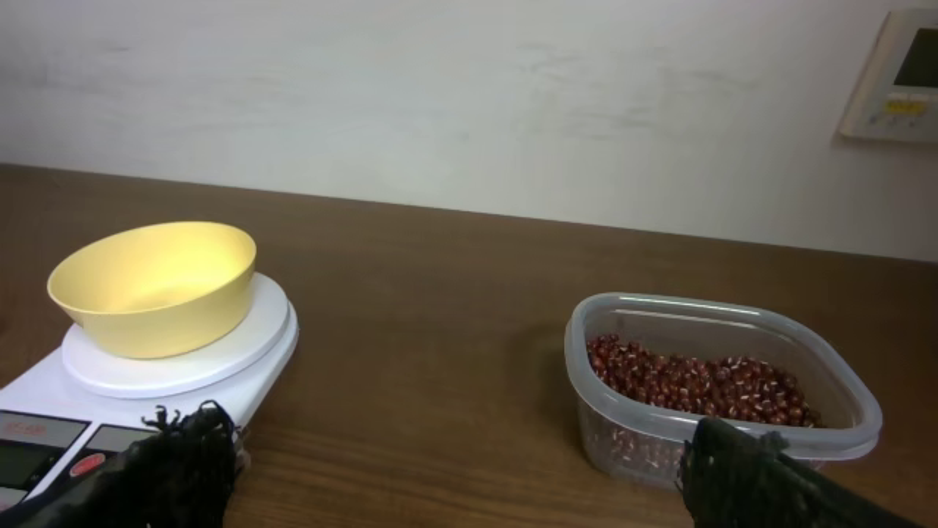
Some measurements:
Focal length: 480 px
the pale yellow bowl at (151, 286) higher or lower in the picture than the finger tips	higher
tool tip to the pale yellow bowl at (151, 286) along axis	247 millimetres
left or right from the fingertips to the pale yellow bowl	left
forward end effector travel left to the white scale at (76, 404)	151 millimetres
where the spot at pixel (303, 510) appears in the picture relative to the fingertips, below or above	below
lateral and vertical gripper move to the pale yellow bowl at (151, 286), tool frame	left 241 millimetres, down 95 millimetres
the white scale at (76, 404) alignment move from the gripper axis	left 237 millimetres, down 126 millimetres
